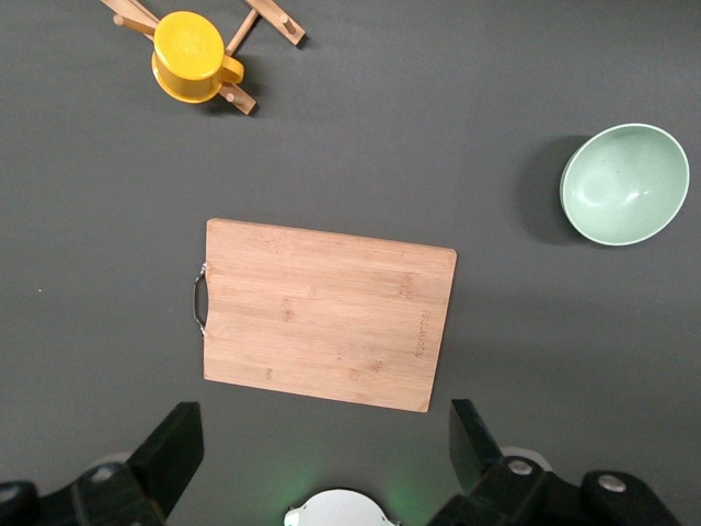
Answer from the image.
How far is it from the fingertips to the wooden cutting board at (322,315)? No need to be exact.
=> 0.42 m
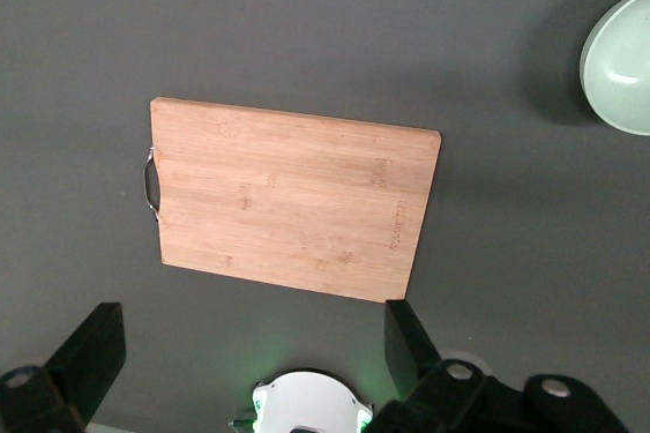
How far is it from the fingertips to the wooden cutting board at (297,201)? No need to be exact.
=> 0.38 m
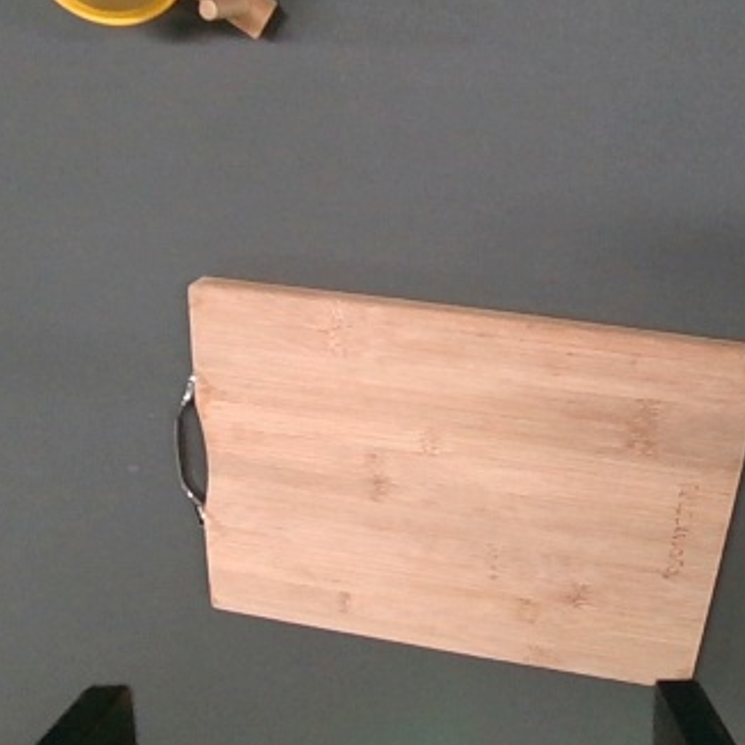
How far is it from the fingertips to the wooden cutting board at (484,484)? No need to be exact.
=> 0.38 m
